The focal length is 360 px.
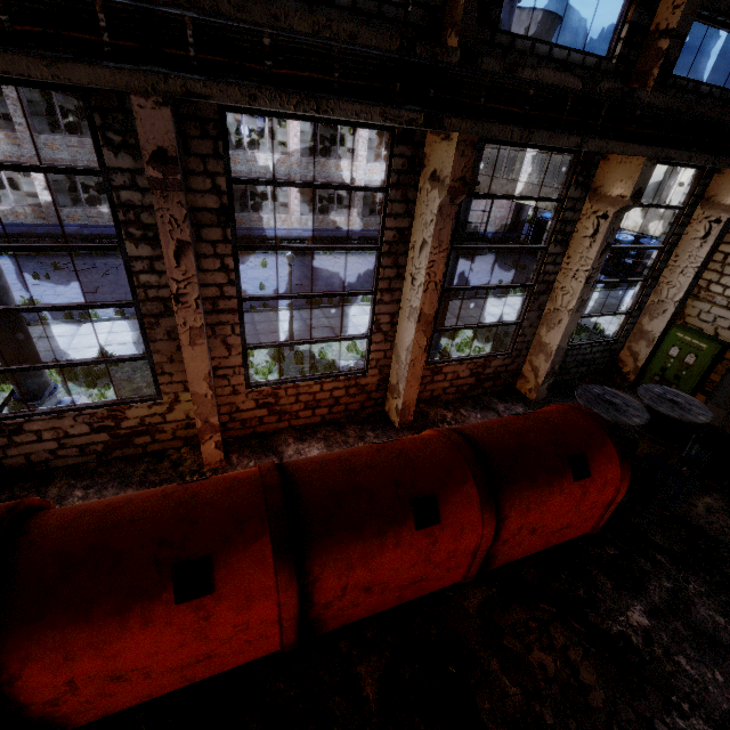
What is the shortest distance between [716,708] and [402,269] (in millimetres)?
8429

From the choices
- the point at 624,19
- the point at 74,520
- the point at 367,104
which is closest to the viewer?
the point at 74,520

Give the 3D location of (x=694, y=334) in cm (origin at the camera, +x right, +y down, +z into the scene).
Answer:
(938, -86, 1041)

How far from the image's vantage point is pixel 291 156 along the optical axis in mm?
22859

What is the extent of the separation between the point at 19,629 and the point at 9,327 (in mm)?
5523

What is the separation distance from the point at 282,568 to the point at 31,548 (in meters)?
2.69

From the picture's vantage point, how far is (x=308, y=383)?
852 centimetres

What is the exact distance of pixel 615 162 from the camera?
7.91 metres

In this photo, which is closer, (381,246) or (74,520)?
(74,520)

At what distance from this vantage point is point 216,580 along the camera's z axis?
418 centimetres

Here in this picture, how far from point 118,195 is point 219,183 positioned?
4.82ft

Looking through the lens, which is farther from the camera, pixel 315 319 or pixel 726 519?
pixel 315 319

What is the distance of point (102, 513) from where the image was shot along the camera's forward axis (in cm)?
438

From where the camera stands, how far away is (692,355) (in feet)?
34.4

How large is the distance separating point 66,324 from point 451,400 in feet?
45.0

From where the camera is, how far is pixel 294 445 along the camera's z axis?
8531mm

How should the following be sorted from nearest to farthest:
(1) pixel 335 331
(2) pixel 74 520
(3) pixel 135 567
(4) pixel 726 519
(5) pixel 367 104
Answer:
(3) pixel 135 567 < (2) pixel 74 520 < (5) pixel 367 104 < (4) pixel 726 519 < (1) pixel 335 331

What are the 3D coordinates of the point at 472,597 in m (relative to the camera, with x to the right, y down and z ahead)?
(1.79, 3.86, 6.06)

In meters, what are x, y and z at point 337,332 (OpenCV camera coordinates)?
(-1.13, -1.31, 14.71)

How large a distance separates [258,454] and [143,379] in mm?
5272

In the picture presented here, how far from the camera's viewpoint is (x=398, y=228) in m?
7.32

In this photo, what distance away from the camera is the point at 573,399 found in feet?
37.2

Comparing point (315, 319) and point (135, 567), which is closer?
point (135, 567)
